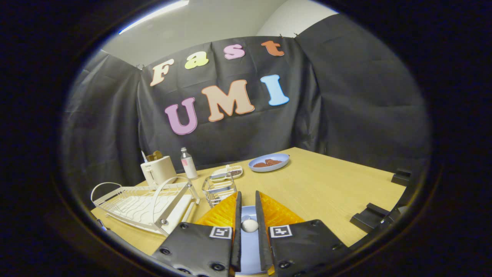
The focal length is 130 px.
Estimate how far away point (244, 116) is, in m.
0.946
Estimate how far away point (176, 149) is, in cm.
94.3
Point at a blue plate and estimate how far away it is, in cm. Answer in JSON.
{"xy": [279, 157], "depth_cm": 65.1}
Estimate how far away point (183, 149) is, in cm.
61.4
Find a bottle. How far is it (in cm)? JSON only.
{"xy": [186, 160], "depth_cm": 60.0}
